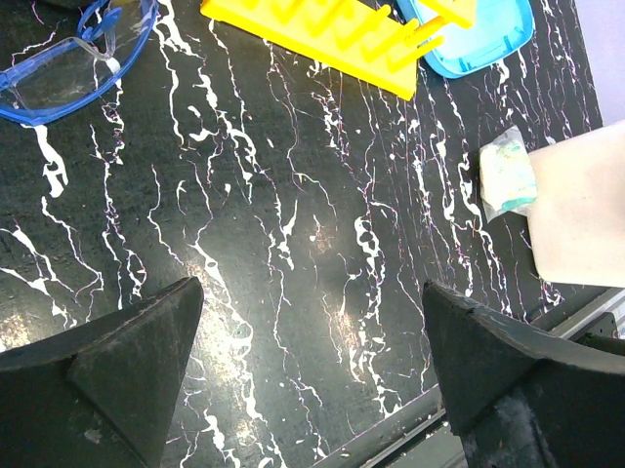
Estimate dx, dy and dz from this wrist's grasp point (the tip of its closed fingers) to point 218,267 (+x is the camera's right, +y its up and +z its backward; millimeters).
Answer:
(-76, -5, -162)

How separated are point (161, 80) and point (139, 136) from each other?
0.166 ft

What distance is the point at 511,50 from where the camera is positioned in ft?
1.71

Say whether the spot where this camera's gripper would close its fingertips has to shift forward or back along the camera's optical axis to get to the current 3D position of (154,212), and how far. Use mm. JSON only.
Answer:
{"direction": "forward", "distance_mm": 142}

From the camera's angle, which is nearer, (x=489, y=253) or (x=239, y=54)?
(x=239, y=54)

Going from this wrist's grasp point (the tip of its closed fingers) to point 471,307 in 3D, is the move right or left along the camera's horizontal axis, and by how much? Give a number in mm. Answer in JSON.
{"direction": "right", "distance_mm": 47}

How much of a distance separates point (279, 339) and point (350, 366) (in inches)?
3.16

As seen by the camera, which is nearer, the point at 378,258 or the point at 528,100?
the point at 378,258

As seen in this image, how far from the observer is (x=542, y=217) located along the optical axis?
1.650 ft

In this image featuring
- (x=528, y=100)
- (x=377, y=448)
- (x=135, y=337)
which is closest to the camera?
(x=135, y=337)

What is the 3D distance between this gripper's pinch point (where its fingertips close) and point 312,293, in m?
0.21

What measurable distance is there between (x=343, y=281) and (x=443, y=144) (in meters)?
0.22

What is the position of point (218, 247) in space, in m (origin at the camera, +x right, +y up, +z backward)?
(-0.079, -0.008, -0.313)

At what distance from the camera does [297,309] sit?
13.51 inches

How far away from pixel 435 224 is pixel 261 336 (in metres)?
0.24

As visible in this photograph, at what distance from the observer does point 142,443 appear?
0.327ft

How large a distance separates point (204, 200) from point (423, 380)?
0.30 metres

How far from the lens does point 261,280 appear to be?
1.079 feet

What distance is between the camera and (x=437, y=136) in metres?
0.45

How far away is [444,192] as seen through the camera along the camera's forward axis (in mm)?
450

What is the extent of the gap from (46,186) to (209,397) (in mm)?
195

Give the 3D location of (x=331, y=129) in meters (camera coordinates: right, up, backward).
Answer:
(0.018, 0.108, -0.378)

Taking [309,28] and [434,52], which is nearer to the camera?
[309,28]

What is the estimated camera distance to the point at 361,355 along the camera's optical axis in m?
0.37

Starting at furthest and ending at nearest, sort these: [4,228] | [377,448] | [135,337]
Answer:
1. [377,448]
2. [4,228]
3. [135,337]

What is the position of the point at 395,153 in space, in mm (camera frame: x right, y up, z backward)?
(89, 92, -417)

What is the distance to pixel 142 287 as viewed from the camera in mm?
282
